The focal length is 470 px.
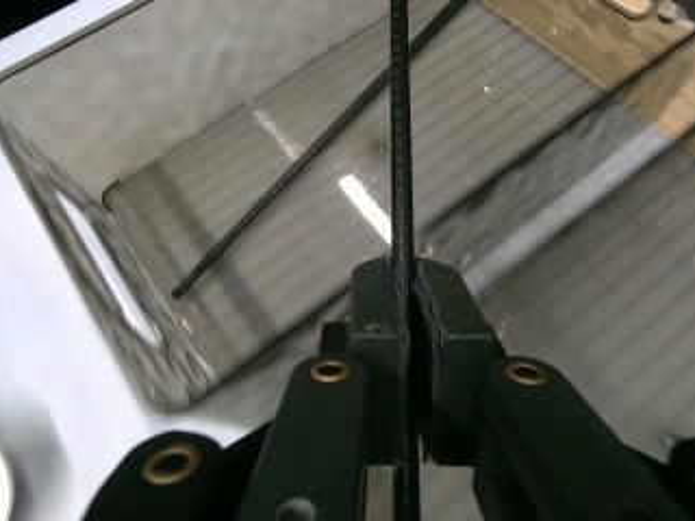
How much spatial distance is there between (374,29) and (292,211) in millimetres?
126

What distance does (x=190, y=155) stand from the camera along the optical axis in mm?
253

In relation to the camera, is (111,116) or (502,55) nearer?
(111,116)

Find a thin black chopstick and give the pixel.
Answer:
[398, 131]

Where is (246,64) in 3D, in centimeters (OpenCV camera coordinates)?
(-5.3, -10.3, 24.6)

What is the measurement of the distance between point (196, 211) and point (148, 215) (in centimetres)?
2.5

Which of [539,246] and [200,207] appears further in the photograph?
[200,207]

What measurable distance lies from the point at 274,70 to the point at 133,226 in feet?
0.37

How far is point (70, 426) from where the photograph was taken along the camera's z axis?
0.20m

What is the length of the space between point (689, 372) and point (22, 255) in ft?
1.01

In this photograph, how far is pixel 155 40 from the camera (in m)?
0.21

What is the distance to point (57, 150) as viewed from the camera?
0.21 meters

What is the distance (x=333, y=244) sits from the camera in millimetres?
223

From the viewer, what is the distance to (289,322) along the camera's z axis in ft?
0.69

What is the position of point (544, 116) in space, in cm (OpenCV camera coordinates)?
(10.1, -7.4, 24.0)

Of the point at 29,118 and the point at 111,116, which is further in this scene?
the point at 111,116

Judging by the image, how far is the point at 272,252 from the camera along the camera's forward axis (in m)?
0.22

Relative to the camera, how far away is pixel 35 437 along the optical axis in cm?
20.0
